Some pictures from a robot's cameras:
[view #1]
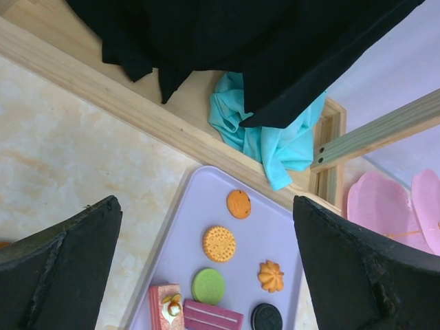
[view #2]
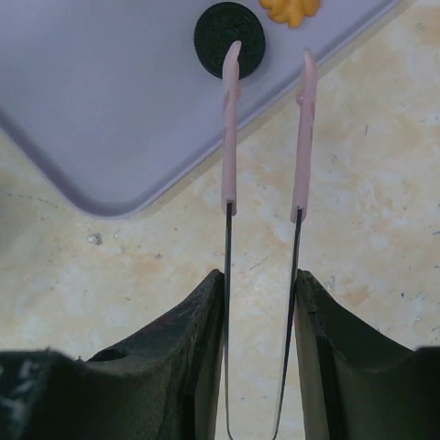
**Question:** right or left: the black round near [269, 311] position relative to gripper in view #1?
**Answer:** right

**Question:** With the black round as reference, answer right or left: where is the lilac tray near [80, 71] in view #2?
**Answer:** left

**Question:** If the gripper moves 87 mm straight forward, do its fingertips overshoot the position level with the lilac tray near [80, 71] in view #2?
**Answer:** no

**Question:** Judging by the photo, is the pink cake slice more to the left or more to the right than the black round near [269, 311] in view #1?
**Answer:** left

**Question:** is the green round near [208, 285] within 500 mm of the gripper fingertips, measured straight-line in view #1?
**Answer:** yes

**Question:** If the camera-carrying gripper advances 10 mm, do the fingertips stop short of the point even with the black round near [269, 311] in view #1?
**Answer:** yes

